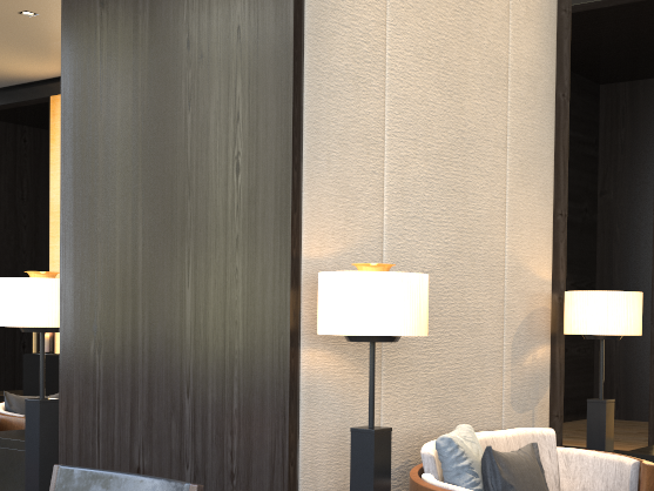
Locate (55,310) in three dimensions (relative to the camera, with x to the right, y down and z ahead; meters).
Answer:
(-1.14, 0.28, 4.52)

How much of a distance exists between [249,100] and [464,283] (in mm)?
1329

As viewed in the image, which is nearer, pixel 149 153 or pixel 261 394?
pixel 261 394

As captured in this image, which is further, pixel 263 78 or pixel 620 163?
pixel 620 163

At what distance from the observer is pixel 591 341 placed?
494 inches

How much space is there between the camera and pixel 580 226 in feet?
40.6

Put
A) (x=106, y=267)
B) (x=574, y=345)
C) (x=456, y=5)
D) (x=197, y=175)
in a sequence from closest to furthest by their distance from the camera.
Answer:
(x=197, y=175)
(x=106, y=267)
(x=456, y=5)
(x=574, y=345)

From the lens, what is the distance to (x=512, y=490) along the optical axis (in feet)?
12.3

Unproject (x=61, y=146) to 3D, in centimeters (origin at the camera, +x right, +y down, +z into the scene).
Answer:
(-108, -40, 445)

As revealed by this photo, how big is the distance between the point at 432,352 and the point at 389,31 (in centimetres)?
131

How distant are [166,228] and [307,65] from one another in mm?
826

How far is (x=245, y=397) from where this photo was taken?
372 centimetres

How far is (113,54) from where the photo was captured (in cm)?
428

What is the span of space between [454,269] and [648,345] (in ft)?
27.7

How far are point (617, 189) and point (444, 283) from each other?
28.8 feet

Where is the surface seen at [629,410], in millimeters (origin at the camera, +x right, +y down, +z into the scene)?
(3677, 1991, 12260)

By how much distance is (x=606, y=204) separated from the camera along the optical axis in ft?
41.6

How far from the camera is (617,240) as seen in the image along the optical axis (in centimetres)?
1255

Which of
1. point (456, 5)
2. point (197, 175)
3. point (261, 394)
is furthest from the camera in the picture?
point (456, 5)

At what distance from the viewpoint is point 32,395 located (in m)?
13.9

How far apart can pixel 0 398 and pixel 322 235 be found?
12.1 meters

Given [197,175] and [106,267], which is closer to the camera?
[197,175]

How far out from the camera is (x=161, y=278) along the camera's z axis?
4028mm
